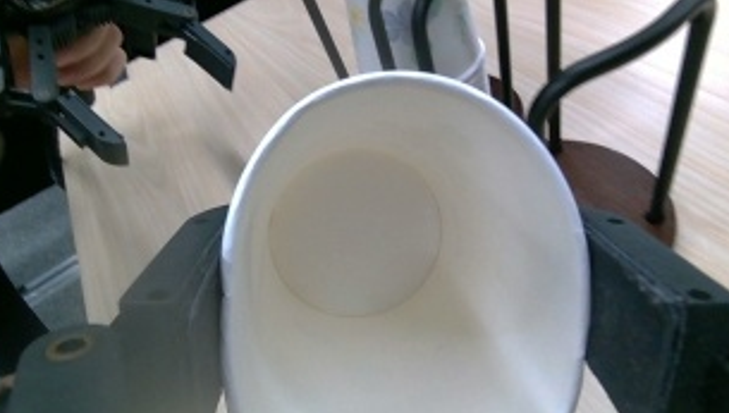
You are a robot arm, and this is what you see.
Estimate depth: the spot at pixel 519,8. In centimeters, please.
40.6 centimeters
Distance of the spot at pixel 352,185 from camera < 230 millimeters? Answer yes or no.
Yes
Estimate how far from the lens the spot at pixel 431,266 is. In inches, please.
5.9 inches
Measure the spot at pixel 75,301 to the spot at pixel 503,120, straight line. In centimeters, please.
141.3 centimeters
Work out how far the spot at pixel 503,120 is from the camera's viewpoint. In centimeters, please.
8.7 centimeters
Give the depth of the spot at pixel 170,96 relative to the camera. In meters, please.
0.466 meters
